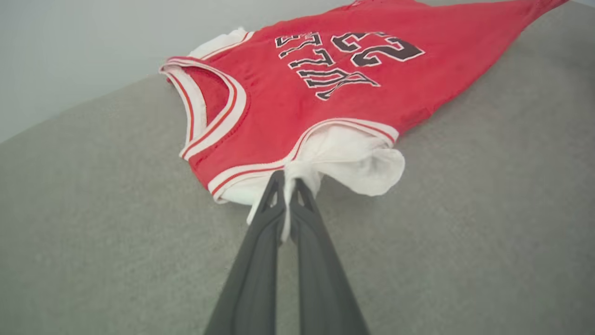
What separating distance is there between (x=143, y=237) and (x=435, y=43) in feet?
1.264

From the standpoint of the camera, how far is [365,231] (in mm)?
171

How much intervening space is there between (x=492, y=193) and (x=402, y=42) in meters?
0.214

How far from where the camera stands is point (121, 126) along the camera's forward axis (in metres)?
0.273

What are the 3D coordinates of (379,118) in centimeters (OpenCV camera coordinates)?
(7.6, -3.8, 21.5)

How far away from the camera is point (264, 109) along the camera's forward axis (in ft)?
0.774

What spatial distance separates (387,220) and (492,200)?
89 mm

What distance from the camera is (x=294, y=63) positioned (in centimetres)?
28.3

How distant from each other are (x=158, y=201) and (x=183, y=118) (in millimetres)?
108

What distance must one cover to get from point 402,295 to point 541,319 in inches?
3.67

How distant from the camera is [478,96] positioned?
23.9 cm

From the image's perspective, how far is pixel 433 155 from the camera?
20.3 cm

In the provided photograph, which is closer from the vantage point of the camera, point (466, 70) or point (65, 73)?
point (466, 70)

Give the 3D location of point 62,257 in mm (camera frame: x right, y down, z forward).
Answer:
(-195, 82, 176)

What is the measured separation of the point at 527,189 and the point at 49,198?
0.445m

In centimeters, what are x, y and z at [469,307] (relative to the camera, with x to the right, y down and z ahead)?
(11.1, 9.8, 14.2)

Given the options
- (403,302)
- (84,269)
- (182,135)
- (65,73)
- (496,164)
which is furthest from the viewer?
(65,73)

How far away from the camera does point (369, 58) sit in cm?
28.0

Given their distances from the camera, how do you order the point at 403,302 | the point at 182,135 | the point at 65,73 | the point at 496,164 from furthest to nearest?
the point at 65,73 > the point at 182,135 > the point at 496,164 > the point at 403,302

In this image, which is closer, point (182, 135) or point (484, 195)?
point (484, 195)

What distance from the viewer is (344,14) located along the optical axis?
0.347 meters

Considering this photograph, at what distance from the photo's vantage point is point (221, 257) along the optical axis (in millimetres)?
166
